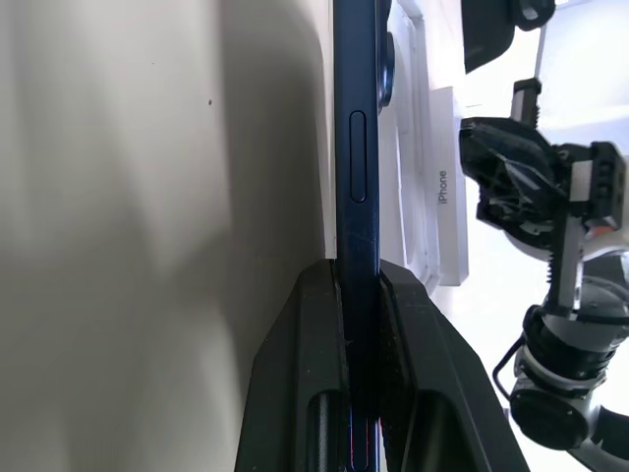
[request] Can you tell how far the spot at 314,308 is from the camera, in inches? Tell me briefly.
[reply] Approximately 2.8 inches.
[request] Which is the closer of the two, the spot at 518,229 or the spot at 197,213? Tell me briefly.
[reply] The spot at 197,213, it seems.
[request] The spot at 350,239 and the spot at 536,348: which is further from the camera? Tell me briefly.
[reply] I think the spot at 536,348.
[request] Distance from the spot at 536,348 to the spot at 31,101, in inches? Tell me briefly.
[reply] Roughly 13.7 inches in a straight line.
